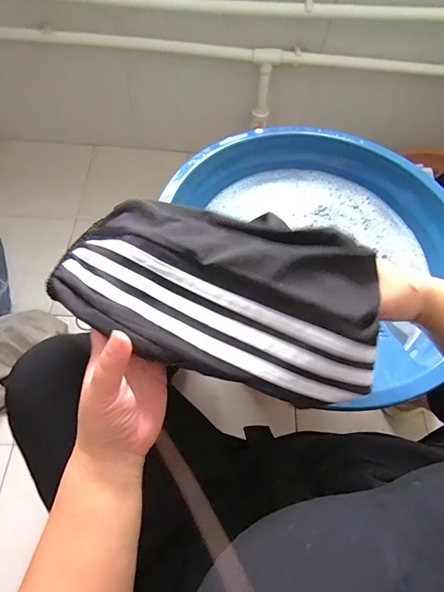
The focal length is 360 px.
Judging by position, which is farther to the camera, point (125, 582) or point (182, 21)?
point (182, 21)

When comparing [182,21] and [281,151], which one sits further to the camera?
[182,21]

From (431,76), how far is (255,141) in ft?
2.173

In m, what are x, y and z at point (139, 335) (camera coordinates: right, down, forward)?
(-0.064, 0.030, 0.282)

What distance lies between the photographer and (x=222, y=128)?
1116mm

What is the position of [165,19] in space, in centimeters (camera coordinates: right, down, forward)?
(-13.4, -65.4, 86.4)

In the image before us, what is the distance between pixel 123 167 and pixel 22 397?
92.6cm

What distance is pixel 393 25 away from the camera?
0.877m

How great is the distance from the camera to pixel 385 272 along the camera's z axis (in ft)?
2.001

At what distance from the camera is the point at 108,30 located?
3.003 ft

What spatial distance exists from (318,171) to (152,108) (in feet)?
2.287

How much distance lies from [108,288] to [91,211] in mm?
726

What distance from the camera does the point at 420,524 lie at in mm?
213

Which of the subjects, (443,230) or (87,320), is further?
(443,230)

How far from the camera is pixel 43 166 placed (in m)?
1.187

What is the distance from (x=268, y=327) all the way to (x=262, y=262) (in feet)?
0.166

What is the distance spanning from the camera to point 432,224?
61.6 cm

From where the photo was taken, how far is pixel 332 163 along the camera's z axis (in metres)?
0.680

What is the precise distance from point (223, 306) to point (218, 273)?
0.088ft

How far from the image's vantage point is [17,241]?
3.306ft

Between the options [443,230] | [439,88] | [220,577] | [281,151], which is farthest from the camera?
[439,88]

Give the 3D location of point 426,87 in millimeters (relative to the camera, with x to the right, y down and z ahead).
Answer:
(551, -561, 983)

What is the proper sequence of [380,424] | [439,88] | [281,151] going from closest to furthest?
1. [281,151]
2. [380,424]
3. [439,88]
